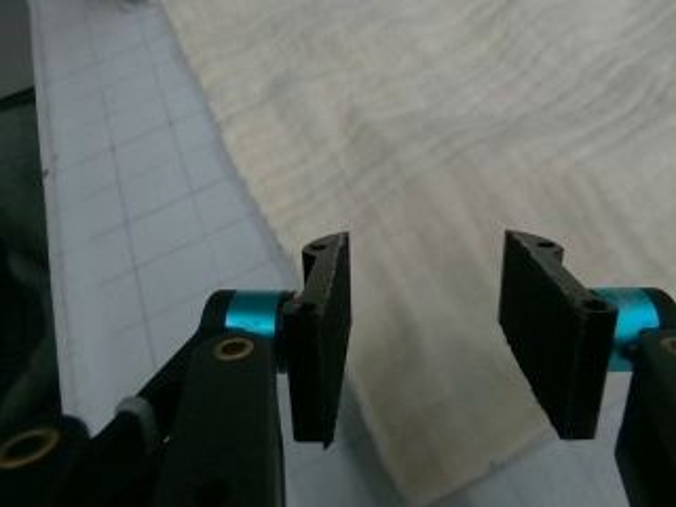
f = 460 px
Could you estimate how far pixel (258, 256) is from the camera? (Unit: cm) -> 14.3
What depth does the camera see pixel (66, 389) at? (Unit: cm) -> 13.5
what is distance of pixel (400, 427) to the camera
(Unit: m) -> 0.109
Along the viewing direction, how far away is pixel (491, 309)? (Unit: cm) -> 11.8
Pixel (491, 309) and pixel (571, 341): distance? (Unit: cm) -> 5.2
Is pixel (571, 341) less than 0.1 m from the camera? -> Yes
